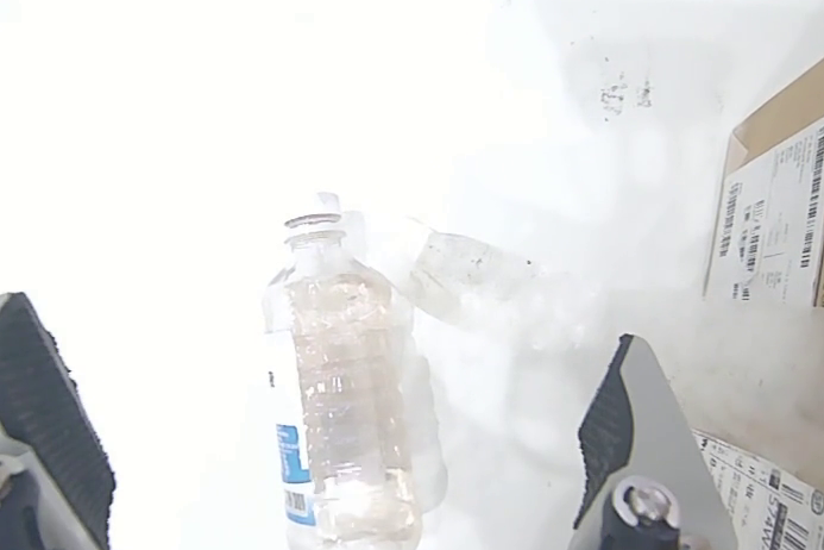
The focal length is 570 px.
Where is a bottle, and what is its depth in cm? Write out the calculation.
Position in the image: (333, 319)
Endpoints: (269, 391), (398, 378)
Size in pixels = sqrt((398 - 269)**2 + (391 - 378)**2) = 130 px
True size ~ 6.7 cm
Distance from the camera = focal length * true size / size in pixels = 570 * 6.7 / 130 = 29.4 cm
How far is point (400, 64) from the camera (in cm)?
30.9
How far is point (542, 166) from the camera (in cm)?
29.0
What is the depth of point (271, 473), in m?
0.332
